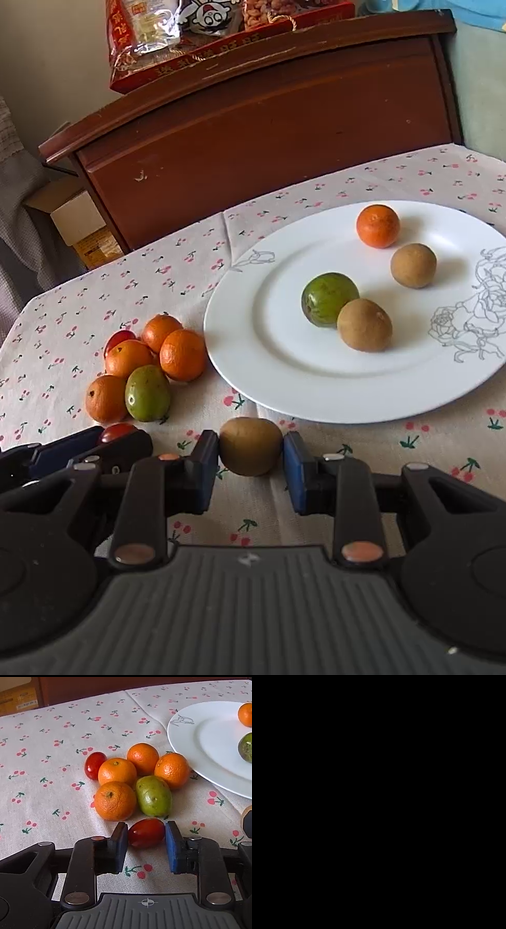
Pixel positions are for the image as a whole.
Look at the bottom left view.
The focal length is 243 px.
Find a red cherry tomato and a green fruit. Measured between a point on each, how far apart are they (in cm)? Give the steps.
Red cherry tomato: at (145, 832), depth ≈ 14.9 cm
Green fruit: at (154, 796), depth ≈ 17.5 cm
Gap in the image plane ≈ 2.1 cm
Depth gap = 17.5 - 14.9 = 2.6 cm
Straight-line distance = sqrt(gap in the image plane^2 + depth gap^2) = sqrt(2.1^2 + 2.6^2) = 3.3 cm
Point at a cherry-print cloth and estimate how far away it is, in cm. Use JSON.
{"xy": [18, 772], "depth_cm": 22.3}
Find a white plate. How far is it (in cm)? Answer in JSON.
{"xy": [213, 740], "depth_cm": 26.3}
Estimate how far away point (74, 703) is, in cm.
34.9
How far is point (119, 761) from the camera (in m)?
0.200
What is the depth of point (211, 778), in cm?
19.7
